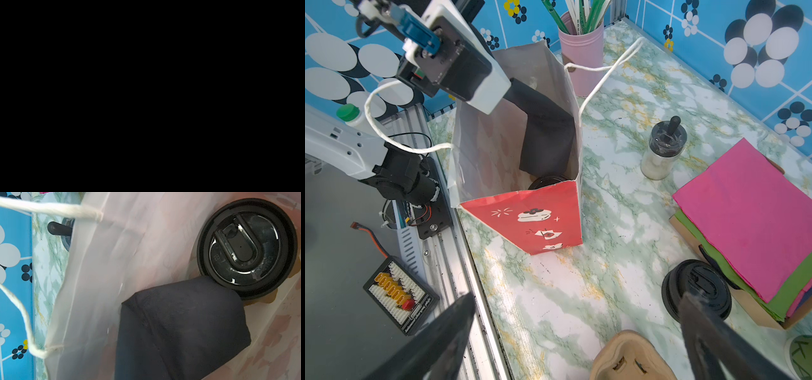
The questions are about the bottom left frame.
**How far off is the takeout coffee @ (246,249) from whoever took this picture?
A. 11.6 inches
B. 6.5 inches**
B. 6.5 inches

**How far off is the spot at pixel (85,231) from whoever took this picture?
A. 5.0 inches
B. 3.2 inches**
B. 3.2 inches

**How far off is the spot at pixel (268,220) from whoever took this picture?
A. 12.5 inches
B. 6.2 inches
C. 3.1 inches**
B. 6.2 inches

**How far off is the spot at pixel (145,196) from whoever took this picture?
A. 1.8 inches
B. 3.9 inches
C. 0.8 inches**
B. 3.9 inches

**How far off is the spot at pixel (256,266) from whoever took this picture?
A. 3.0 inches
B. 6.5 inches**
B. 6.5 inches

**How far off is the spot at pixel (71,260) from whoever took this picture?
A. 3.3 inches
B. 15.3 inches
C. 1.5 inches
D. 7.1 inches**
A. 3.3 inches

